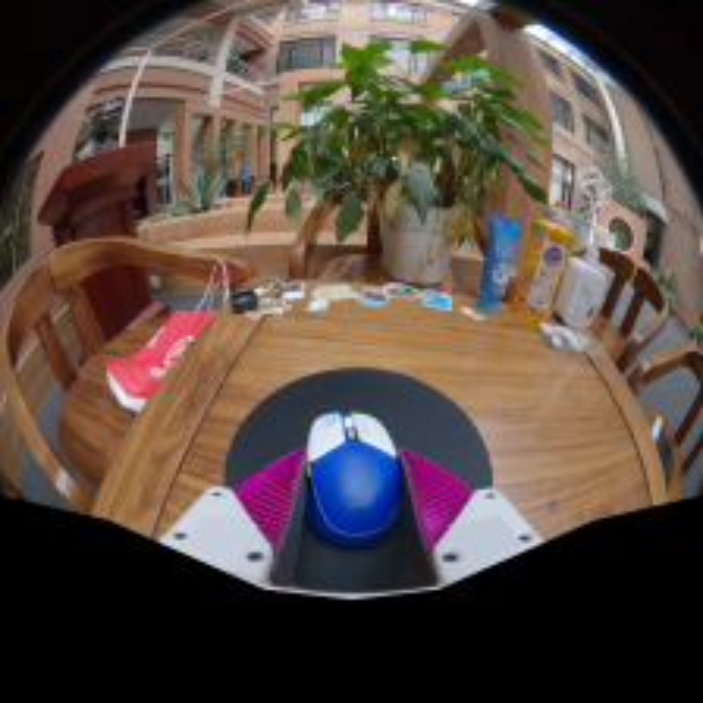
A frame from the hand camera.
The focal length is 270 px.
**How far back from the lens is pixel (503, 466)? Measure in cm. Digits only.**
19.5

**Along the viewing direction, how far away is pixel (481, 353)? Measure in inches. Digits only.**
12.7

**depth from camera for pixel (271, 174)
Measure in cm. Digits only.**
592.9

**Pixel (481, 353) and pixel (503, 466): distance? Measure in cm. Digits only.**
16.4

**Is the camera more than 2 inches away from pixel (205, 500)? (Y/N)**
Y

